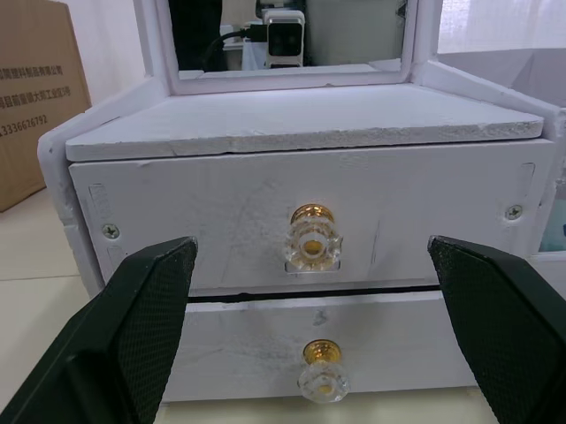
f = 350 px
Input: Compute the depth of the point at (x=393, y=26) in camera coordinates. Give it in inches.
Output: Looks like 8.0in.
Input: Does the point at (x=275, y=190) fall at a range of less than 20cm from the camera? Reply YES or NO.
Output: YES
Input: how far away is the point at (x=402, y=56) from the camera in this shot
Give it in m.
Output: 0.205m, roughly.
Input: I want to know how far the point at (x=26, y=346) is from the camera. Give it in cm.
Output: Its depth is about 20.7cm.
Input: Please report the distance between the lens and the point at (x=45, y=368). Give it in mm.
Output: About 55mm from the camera.
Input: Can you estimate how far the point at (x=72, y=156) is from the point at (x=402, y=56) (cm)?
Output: That's roughly 18.5cm.
